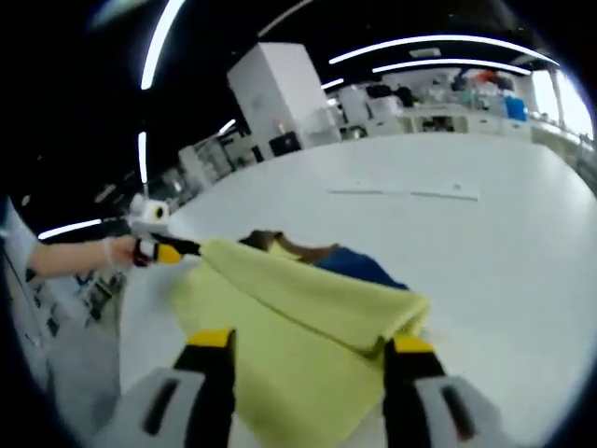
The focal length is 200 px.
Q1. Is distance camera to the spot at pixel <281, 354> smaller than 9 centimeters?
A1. nope

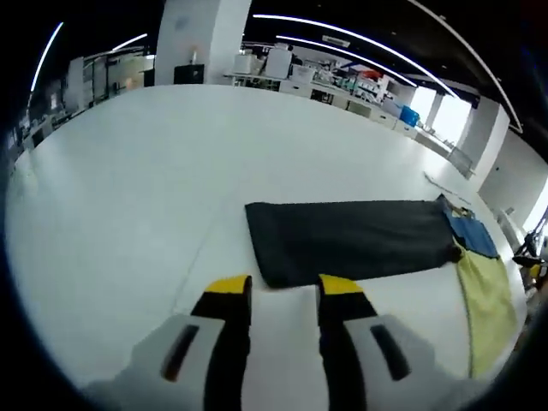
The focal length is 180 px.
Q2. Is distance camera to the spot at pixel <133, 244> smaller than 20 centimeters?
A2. yep

